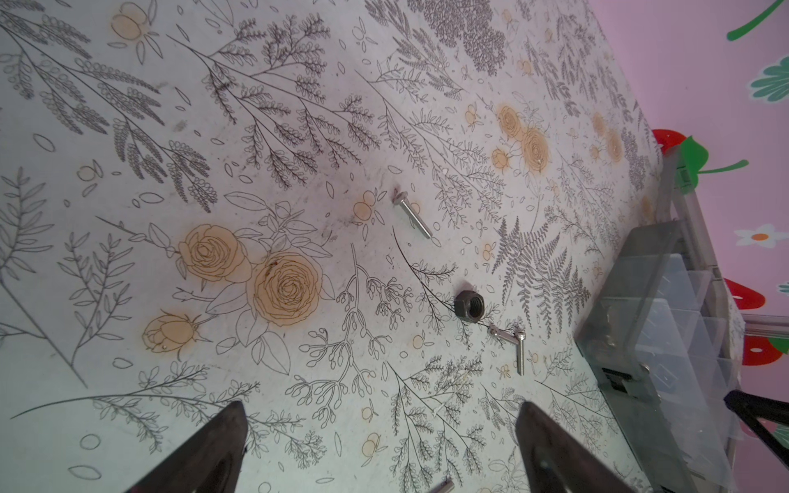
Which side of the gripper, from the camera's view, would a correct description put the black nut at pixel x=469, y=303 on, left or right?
right
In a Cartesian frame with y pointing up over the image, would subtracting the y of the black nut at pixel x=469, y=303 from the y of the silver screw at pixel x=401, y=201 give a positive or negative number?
positive
